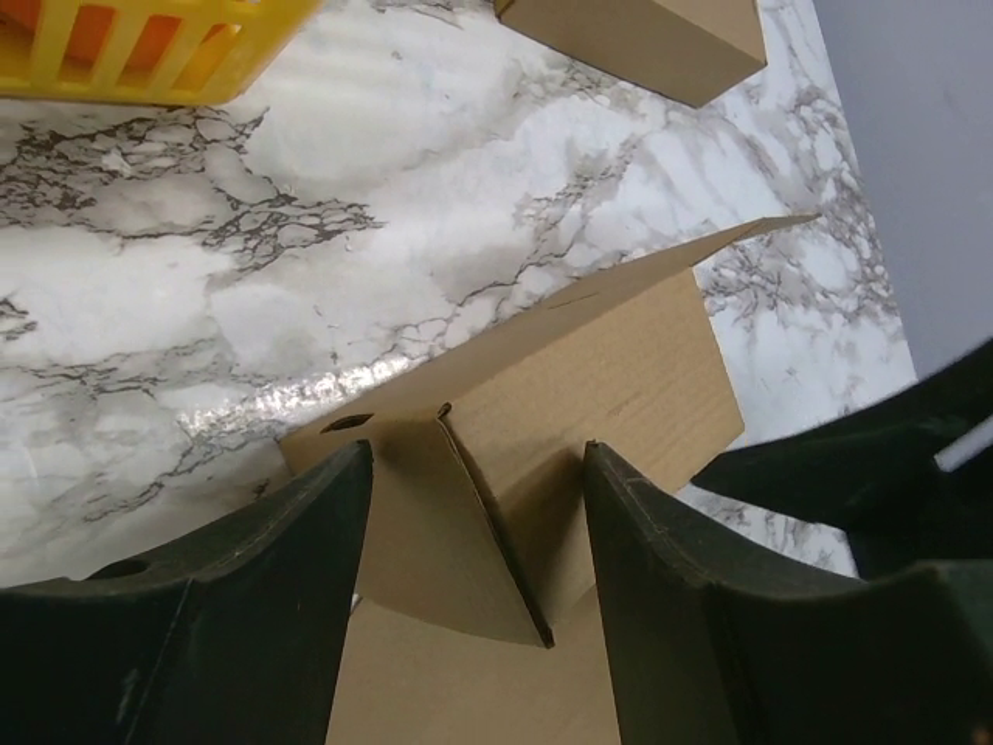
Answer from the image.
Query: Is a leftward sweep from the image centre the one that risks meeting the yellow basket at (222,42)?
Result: Yes.
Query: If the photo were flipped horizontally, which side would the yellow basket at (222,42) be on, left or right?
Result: Right.
